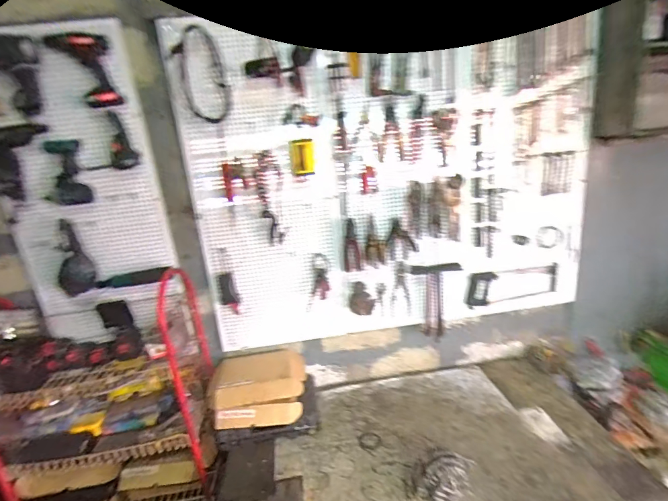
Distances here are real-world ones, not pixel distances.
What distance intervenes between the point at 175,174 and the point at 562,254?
158.2 cm

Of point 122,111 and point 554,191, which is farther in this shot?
point 554,191

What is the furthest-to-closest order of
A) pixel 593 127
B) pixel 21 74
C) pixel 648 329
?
1. pixel 648 329
2. pixel 593 127
3. pixel 21 74

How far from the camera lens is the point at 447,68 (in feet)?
4.316

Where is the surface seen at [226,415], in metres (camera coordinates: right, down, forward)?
(-0.382, 0.585, 1.329)

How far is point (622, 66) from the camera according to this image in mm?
1347

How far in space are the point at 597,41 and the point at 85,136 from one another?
1758mm

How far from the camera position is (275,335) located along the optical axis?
60.68 inches

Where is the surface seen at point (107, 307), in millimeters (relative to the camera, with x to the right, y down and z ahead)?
(-796, 202, 1319)

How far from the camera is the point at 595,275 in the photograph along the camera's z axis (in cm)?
185.5

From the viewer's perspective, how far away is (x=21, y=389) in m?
1.225

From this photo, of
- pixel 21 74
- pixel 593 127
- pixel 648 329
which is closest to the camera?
pixel 21 74

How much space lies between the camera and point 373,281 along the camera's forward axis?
1.518 m

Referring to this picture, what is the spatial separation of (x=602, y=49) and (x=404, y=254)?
101.6 centimetres

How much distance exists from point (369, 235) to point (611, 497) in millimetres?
1080

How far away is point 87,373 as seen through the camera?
1.333 metres

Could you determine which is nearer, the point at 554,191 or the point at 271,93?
the point at 271,93

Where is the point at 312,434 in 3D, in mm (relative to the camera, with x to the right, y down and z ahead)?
(-79, 667, 1360)

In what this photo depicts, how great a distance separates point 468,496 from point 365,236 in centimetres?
88.5

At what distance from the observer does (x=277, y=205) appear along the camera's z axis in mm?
1369

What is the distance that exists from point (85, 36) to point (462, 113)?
1221mm

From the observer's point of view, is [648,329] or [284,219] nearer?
[284,219]

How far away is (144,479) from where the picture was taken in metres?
1.392
